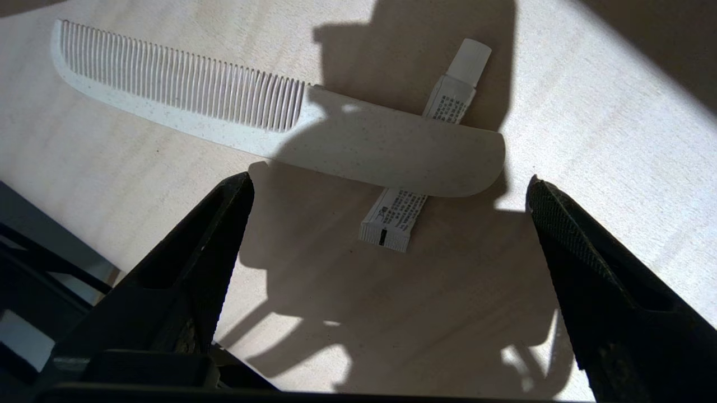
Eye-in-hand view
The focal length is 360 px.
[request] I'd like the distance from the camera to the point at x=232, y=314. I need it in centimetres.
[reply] That's 15.5 centimetres.
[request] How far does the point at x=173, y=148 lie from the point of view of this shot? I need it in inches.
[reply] Approximately 5.3 inches.
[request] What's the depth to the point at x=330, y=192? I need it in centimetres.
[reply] It's 12.7 centimetres away.
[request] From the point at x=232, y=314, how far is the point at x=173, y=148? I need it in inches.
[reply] About 2.9 inches.
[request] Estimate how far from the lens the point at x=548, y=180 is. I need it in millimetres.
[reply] Its depth is about 112 millimetres.
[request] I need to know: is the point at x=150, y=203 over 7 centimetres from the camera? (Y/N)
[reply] Y.
